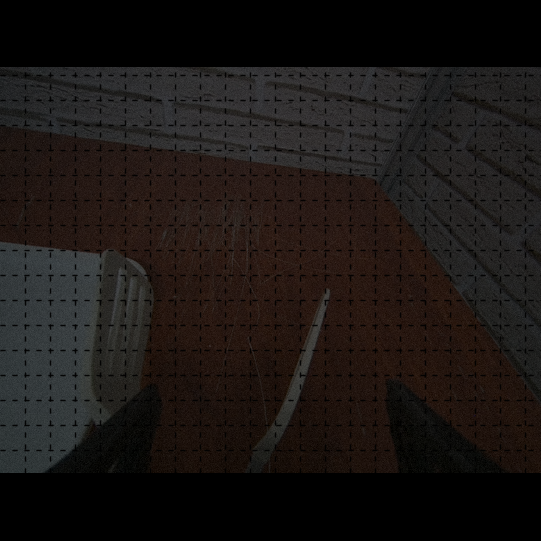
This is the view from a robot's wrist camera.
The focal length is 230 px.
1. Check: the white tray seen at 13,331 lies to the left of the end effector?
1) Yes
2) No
1)
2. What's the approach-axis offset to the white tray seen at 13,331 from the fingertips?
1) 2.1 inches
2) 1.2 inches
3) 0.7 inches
1)
